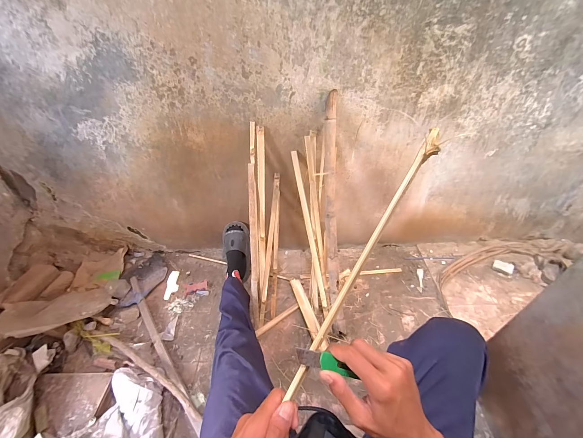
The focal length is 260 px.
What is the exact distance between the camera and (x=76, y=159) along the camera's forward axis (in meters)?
1.010

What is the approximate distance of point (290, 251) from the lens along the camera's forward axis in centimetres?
134.8

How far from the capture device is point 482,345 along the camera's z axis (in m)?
0.467

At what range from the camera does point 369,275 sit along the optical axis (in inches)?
47.95

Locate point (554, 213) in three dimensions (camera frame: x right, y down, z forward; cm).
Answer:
(122.4, -2.4, 120.6)

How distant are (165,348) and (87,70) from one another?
98.5cm

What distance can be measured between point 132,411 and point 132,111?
3.151 ft

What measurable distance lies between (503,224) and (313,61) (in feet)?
3.790

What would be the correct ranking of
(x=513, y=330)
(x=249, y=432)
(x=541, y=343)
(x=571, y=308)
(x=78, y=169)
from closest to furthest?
(x=249, y=432) → (x=571, y=308) → (x=541, y=343) → (x=513, y=330) → (x=78, y=169)

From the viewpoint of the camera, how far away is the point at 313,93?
88.2 centimetres

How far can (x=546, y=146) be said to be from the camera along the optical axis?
1003 millimetres

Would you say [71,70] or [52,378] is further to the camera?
[52,378]

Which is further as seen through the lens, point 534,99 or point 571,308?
point 534,99

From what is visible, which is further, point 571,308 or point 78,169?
point 78,169

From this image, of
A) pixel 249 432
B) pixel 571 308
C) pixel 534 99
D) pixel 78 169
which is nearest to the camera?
pixel 249 432

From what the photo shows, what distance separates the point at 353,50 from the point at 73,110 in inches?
37.05

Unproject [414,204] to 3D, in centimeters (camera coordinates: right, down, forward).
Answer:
(55.8, -6.4, 117.6)

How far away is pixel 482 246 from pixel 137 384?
1578 mm

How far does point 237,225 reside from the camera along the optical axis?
1208 mm

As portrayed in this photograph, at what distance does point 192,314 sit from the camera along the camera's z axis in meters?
1.113

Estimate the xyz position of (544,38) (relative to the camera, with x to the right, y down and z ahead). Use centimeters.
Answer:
(75.3, -53.7, 77.4)

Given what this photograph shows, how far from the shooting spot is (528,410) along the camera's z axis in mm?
656

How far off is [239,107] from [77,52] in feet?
1.597
